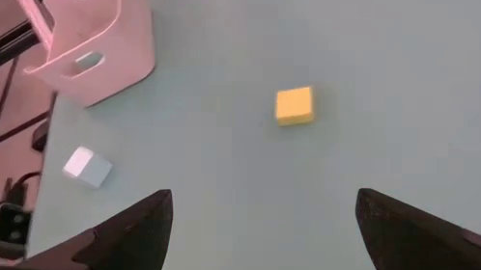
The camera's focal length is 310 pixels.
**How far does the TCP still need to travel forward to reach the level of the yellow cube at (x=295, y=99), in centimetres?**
around 17.0 cm

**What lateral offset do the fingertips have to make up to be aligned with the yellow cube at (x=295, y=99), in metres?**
0.043 m right

